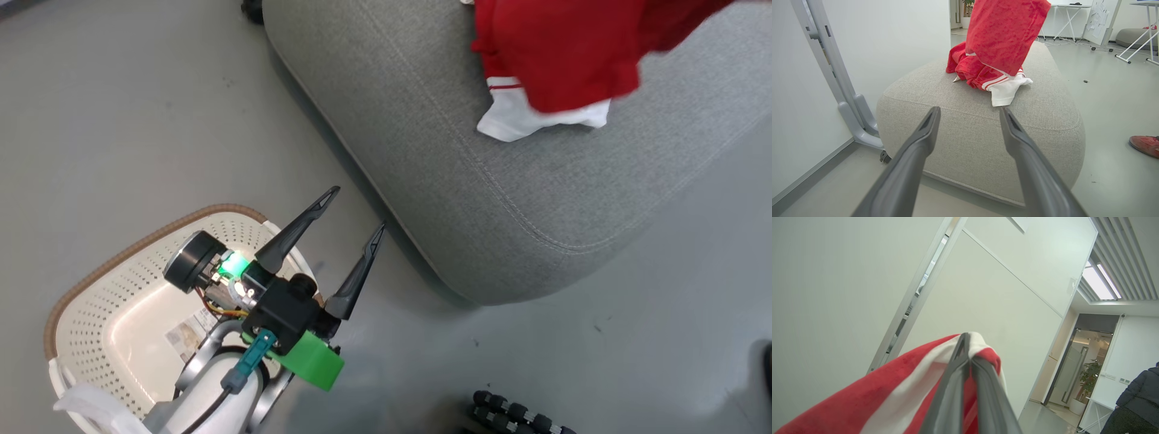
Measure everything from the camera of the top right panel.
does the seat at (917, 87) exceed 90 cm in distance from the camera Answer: no
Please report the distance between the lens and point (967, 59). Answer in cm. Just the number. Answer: 33.6
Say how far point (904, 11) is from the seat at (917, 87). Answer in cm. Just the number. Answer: 56.7
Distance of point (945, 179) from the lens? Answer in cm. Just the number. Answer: 39.9
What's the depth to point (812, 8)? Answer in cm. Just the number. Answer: 40.1
